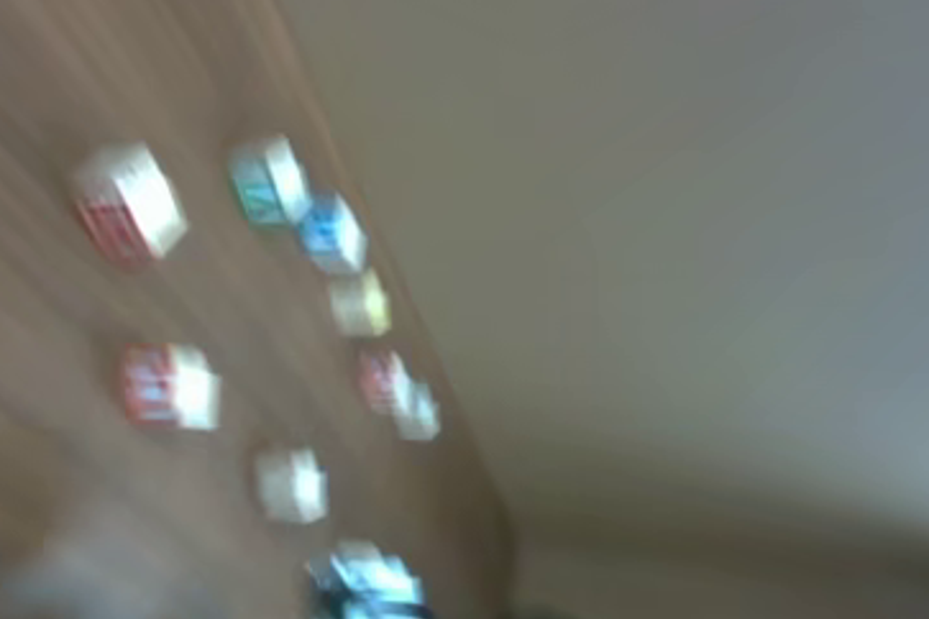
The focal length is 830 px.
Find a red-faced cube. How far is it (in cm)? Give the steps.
Pixel: (129, 211)
Edge pixels: (84, 227), (169, 185)
Size in the image = √((169 - 84)² + (227 - 185)²) = 95 px
Real size ≈ 4.3 cm
Distance = focal length × real size / size in the image = 830 × 4.3 / 95 = 37.6 cm
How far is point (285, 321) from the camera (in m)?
0.553
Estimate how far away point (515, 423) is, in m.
0.934
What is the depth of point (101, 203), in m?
0.365
